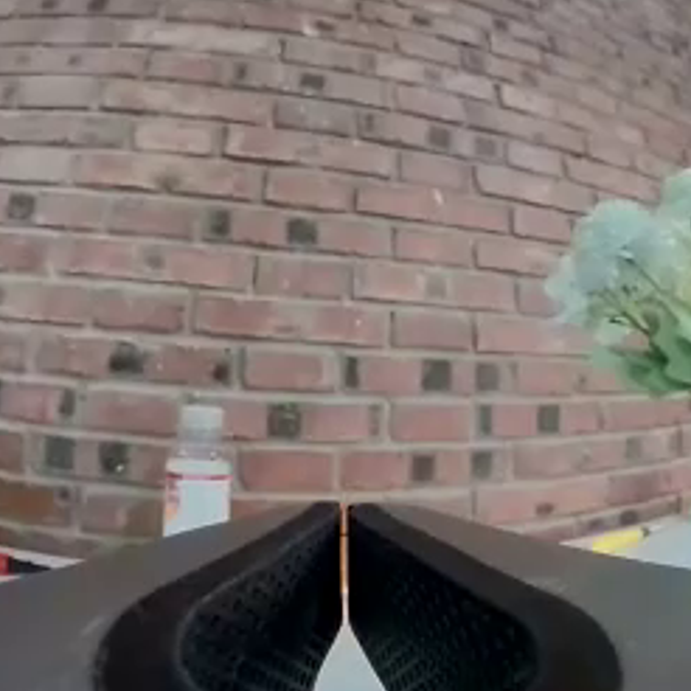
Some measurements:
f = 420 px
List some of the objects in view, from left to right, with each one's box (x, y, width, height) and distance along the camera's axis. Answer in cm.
1. clear plastic bottle: [163, 404, 70, 133], 36.3 cm
2. pale blue artificial flower: [573, 199, 101, 96], 23.8 cm

